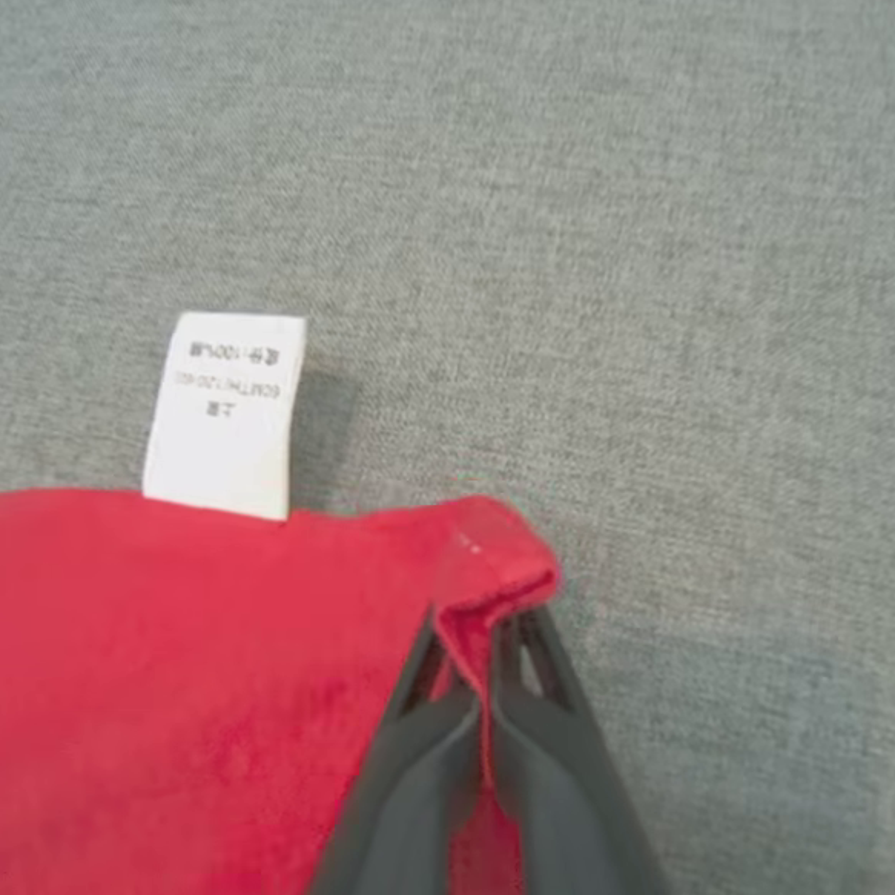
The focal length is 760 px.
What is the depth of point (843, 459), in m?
0.12
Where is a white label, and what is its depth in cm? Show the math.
Location: (221, 429)
Edges: (214, 507), (233, 314)
Size in pixels = √((233 - 214)² + (507 - 314)²) = 194 px
Actual size ≈ 3.3 cm
Distance from the camera = focal length · actual size / size in pixels = 760 · 3.3 / 194 = 12.9 cm
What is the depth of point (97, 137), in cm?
16.5
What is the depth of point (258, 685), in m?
0.12
